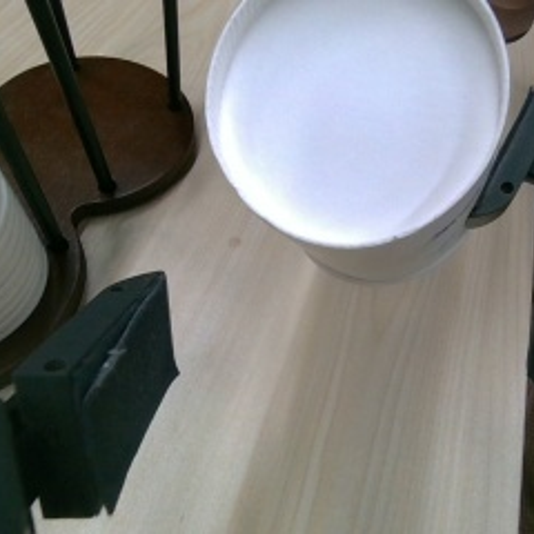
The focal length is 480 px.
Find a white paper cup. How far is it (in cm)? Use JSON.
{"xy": [359, 83], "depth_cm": 8.4}
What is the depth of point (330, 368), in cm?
21.1
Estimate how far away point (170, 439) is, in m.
0.19
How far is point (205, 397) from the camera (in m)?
0.20
